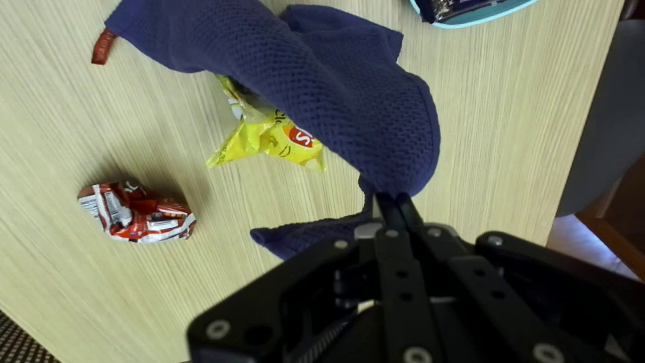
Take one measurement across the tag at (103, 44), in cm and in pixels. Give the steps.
Actual size ≈ 4.0 cm
Endpoints: (95, 64), (110, 30)
Size in the image = sqrt((110 - 95)^2 + (64 - 30)^2) = 37 px
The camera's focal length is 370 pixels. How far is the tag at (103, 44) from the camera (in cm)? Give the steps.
Distance = focal length * actual size / size in the image = 370 * 4.0 / 37 = 40.0 cm
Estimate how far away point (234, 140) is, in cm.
38.1
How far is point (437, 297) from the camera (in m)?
0.108
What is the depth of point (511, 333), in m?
0.074
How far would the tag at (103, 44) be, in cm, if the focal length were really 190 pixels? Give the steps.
Distance = focal length * actual size / size in the image = 190 * 4.0 / 37 = 20.5 cm
